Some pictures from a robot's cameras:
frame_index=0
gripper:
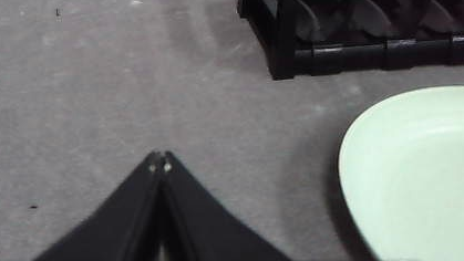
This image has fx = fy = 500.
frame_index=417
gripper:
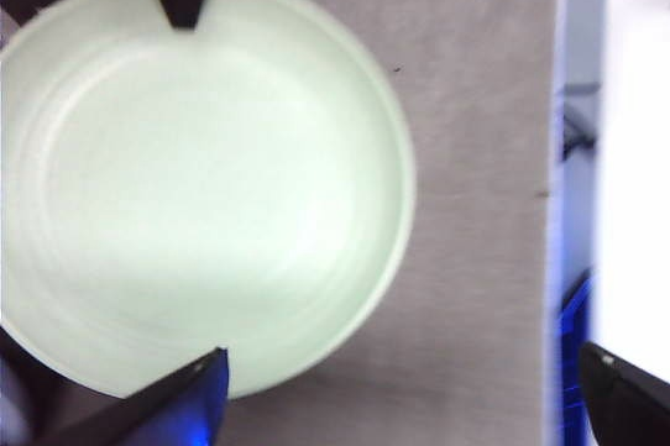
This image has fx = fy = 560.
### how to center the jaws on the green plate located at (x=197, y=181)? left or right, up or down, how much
3.6 inches left / 0.5 inches up

